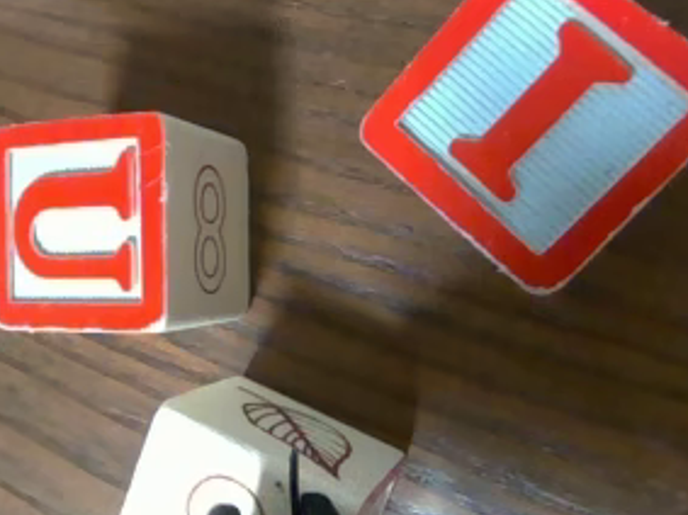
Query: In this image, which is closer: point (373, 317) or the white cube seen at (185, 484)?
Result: the white cube seen at (185, 484)
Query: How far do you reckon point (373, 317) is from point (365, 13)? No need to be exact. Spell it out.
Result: two inches
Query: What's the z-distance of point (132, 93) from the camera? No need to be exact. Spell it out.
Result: five inches
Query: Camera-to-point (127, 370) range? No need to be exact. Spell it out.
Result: five inches
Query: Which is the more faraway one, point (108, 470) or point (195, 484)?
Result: point (108, 470)
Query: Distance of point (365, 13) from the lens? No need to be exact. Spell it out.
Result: five inches
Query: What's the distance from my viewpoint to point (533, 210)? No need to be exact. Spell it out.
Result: four inches
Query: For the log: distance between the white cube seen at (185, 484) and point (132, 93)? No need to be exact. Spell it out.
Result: three inches
